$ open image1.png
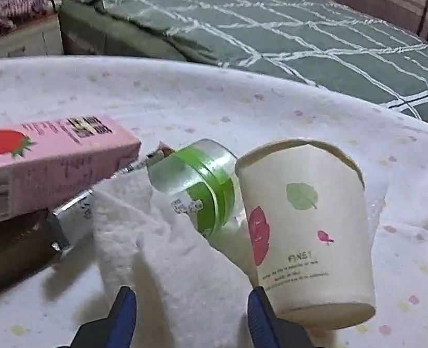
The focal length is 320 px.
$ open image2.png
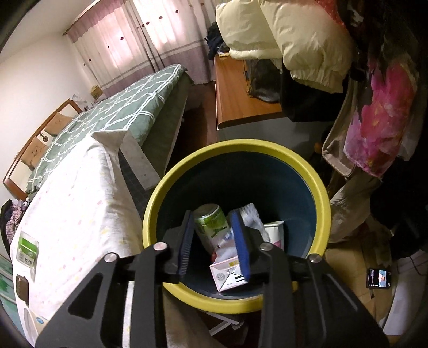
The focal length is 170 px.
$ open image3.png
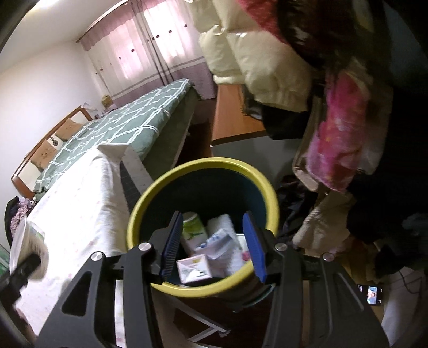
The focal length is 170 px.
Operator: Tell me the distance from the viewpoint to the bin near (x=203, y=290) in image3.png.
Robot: 14.5 cm, roughly.
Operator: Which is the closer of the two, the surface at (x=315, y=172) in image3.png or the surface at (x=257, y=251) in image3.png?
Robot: The surface at (x=257, y=251) in image3.png, it seems.
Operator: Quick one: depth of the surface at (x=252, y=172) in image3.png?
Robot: Estimated at 24.3 cm.
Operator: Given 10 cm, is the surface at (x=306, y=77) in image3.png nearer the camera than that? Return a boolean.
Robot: false
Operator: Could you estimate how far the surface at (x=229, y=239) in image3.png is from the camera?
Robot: About 29.7 cm from the camera.
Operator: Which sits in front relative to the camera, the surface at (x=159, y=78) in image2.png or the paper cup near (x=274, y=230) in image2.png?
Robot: I'd say the paper cup near (x=274, y=230) in image2.png.
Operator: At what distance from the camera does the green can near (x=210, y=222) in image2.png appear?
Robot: 27.0 cm, roughly.
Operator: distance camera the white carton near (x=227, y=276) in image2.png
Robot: The camera is 18.3 cm from the white carton near (x=227, y=276) in image2.png.
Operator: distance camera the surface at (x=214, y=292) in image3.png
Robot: Approximately 14.2 cm.
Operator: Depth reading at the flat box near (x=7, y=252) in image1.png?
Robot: 15.6 cm.
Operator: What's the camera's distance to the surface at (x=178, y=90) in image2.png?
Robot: Its depth is about 142.8 cm.
